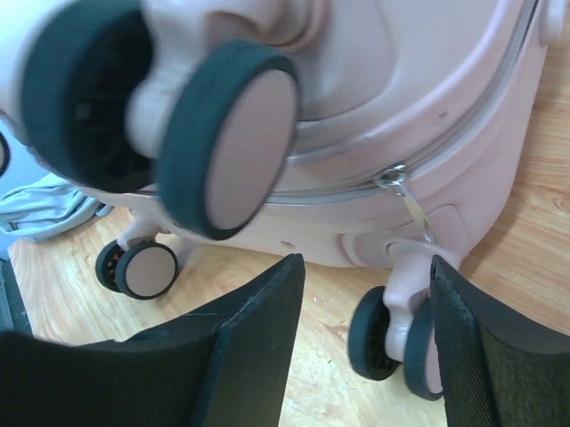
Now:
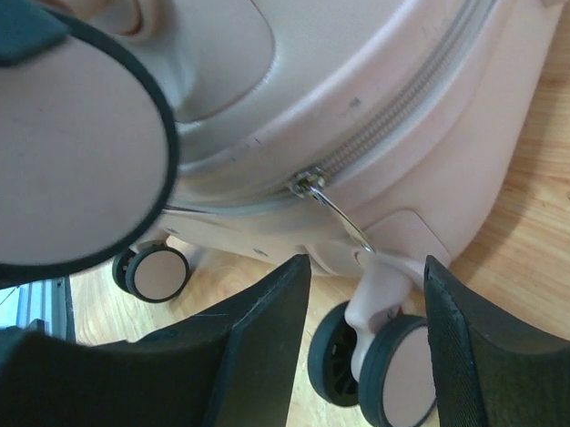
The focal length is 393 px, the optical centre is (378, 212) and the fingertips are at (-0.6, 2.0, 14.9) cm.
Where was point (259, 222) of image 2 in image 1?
[327, 211]
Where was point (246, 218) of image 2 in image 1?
[318, 207]
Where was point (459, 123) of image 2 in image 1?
[499, 136]
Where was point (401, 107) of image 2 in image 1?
[468, 121]
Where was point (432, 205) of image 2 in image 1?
[469, 202]
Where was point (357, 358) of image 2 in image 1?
[394, 334]
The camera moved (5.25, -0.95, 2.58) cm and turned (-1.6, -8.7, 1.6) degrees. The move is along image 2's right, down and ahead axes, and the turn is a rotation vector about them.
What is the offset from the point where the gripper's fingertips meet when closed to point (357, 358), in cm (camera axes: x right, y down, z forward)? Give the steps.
In image 1: (394, 334)
Lens distortion: small
Corrected for the turn = (394, 334) rotated by (1.6, 8.7, -1.6) degrees = (458, 323)
Parallax in x = 458 - 357 = 101 px
Pixels from centre = 458 - 378 = 80 px
Depth = (focal length * move right - pixels from centre * move ahead) / parallax = (393 * 5.25 - 80 * 2.58) / 101 = (2063.25 - 206.4) / 101 = 1856.85 / 101 = 18.4 cm
Right of the camera = (x - centre x) * depth / focal length = (357 - 378) * 18.4 / 393 = -1.0 cm
Down from the camera = (y - centre y) * depth / focal length = (358 - 212) * 18.4 / 393 = 6.8 cm
Offset = (right, down, depth) - fingertips = (-1.0, 6.8, 18.4) - (-0.6, 2.0, 14.9) = (-0.4, 4.8, 3.5) cm
Is that point where the fingertips would close? no
